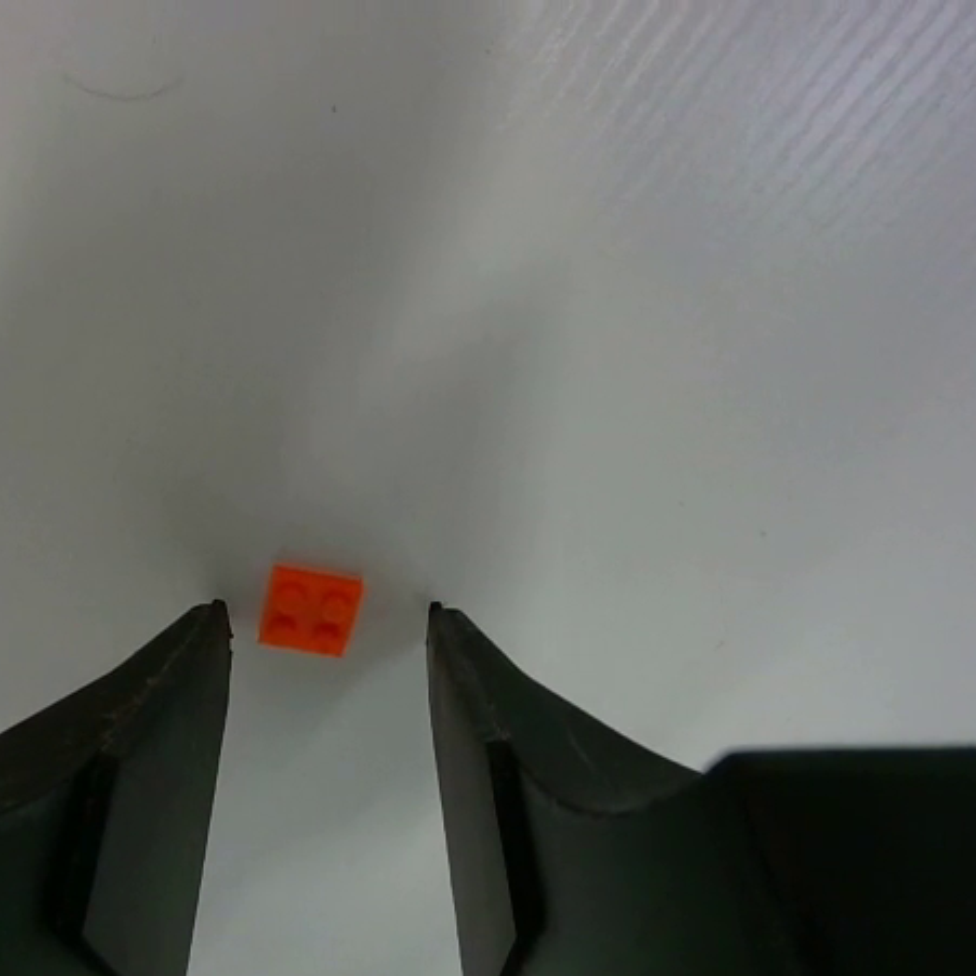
what depth is the small orange square at -> 5.9 inches
How far across, left or right, is the small orange square from the jaws? -> left 0.1 inches
